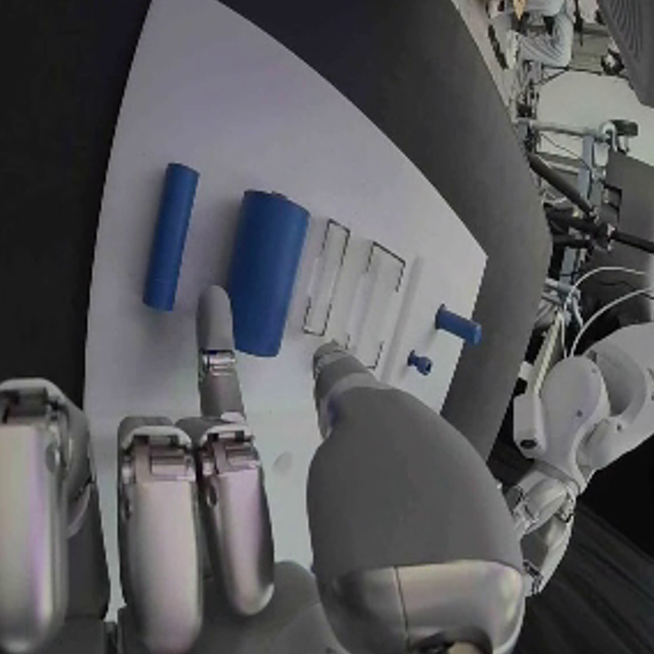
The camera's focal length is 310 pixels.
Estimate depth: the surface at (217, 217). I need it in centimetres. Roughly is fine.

15 cm

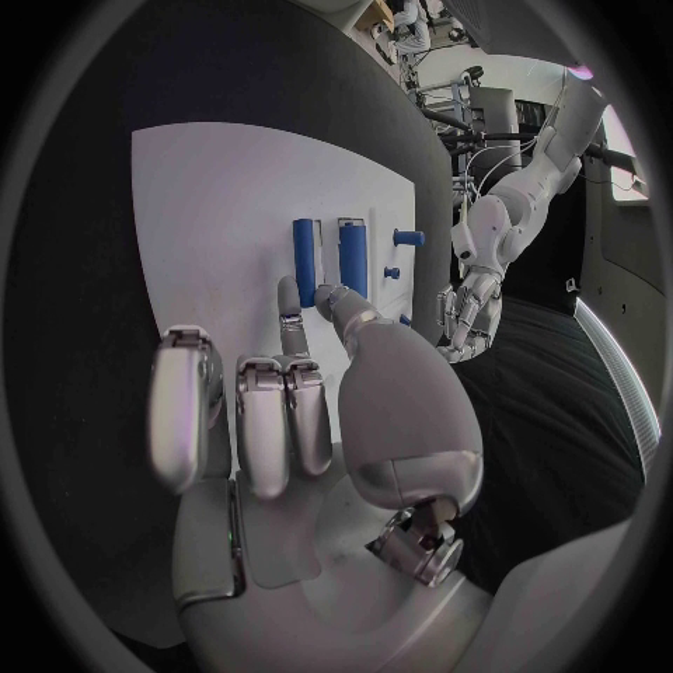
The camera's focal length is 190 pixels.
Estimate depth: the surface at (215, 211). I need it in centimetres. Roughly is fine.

10 cm

